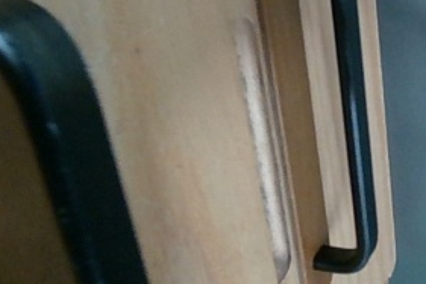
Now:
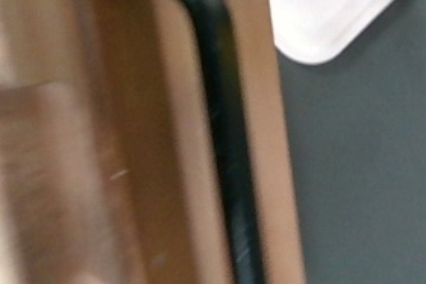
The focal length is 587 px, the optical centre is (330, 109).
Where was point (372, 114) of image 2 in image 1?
out of view
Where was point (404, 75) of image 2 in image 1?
out of view
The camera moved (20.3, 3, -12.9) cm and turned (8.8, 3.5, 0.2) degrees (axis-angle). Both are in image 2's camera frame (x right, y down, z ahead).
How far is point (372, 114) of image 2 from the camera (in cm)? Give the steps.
In image 1: out of view, so can't triangulate
Depth ≈ 42.8 cm
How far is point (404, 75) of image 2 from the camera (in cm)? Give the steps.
In image 1: out of view, so can't triangulate
Depth ≈ 41.2 cm
